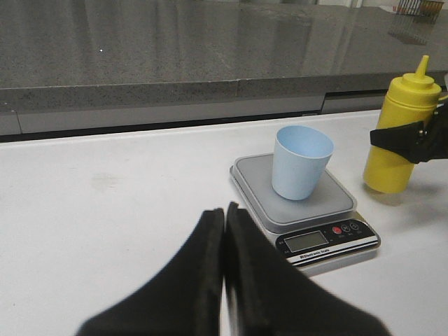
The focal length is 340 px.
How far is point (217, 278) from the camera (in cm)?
8.3
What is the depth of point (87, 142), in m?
0.592
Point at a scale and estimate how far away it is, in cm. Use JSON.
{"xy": [319, 232], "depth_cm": 44.8}
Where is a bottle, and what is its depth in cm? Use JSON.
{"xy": [413, 94], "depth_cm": 43.5}
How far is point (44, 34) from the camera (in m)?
0.721
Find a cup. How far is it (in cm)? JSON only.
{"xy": [299, 171], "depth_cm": 42.9}
